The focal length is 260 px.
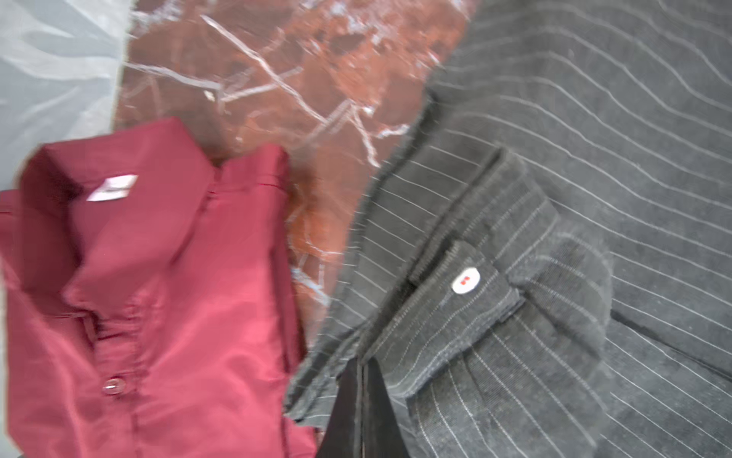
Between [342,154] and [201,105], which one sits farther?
[201,105]

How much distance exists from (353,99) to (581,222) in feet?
0.544

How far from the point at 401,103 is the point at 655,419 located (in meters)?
0.238

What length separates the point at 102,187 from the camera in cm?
20.9

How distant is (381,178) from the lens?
0.596 feet

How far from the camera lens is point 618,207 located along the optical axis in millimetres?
150

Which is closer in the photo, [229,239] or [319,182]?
[229,239]

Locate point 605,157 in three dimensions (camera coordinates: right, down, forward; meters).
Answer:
(0.140, -0.038, 0.149)

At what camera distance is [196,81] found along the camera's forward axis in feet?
0.718

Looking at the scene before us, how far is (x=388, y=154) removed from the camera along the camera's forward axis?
18.6cm

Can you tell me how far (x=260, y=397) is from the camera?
180 mm

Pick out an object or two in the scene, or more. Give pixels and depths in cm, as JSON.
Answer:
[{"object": "maroon shirt", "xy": [158, 297], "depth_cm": 18.7}]

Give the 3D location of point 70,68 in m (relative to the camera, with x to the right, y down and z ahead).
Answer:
(-0.301, -0.153, 0.262)

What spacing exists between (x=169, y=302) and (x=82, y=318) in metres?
0.078

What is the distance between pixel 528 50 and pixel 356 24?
118 mm

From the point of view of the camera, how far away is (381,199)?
18.1 cm

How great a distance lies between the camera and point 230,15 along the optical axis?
0.694 ft

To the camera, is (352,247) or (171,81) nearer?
(352,247)
